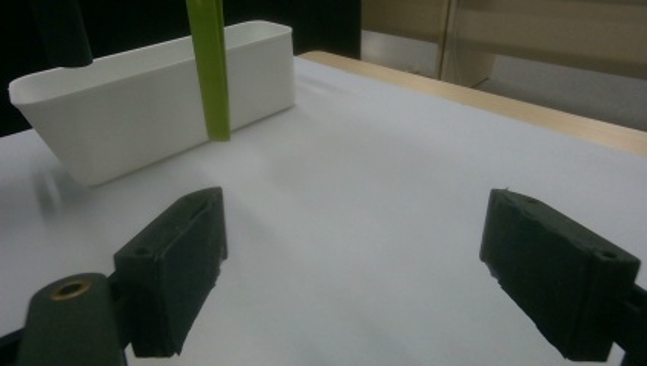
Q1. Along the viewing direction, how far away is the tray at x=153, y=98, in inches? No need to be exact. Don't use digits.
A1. thirteen inches

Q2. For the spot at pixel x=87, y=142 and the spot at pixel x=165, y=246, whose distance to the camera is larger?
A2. the spot at pixel x=87, y=142

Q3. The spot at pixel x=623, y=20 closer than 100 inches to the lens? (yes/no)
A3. yes

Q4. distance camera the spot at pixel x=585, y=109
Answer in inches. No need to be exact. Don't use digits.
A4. seventy inches

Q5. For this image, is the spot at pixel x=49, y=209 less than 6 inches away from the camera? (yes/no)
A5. no

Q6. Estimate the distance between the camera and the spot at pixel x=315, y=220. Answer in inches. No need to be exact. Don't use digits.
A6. eleven inches

